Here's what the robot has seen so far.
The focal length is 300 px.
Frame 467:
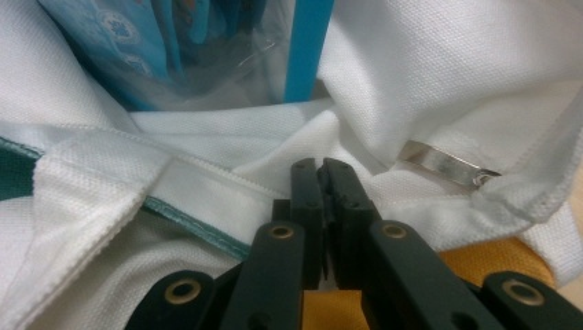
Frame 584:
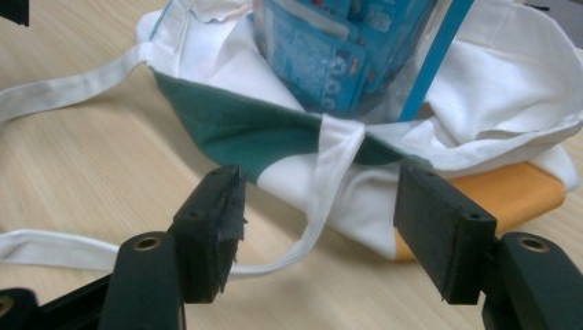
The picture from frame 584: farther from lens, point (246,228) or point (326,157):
Point (246,228)
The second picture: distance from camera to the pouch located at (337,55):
18.8 centimeters
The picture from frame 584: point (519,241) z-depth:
6.4 centimeters
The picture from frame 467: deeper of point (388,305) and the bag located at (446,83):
The bag located at (446,83)
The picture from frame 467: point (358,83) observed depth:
11.2 centimeters
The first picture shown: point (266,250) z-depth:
6.8 centimeters
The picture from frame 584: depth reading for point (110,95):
26.5 centimeters
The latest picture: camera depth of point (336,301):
16.4 centimeters
